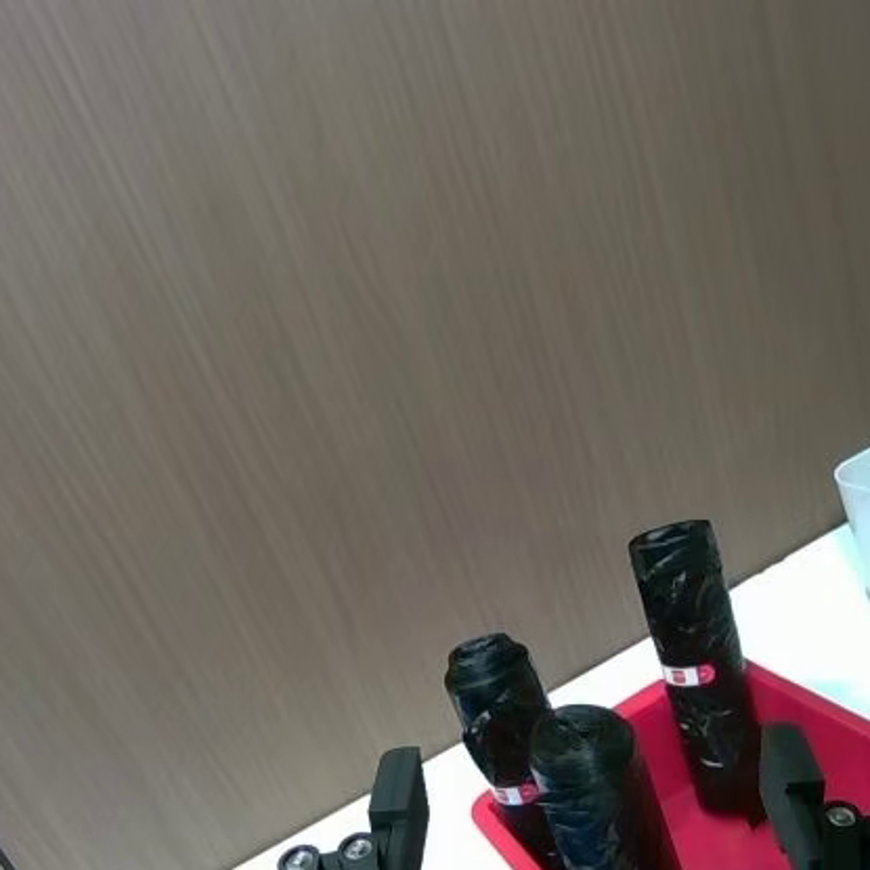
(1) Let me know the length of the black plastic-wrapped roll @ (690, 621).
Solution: 16.2 centimetres.
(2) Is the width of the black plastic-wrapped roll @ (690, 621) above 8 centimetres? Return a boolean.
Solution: False
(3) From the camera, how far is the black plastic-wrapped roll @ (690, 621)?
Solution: 42.6 centimetres.
